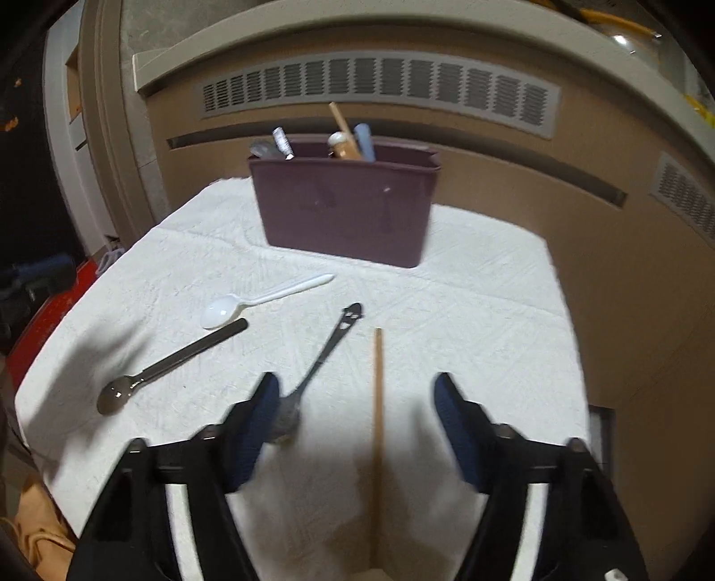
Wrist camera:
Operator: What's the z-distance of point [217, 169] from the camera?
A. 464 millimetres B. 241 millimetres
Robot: A
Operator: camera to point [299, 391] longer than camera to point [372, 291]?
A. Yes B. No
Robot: B
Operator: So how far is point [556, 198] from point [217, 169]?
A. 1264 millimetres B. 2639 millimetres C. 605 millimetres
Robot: C
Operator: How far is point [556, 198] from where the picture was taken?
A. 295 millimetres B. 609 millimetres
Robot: A
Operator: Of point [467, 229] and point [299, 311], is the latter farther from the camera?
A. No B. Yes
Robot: A
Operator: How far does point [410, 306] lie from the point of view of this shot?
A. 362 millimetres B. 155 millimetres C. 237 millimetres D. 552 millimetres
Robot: C
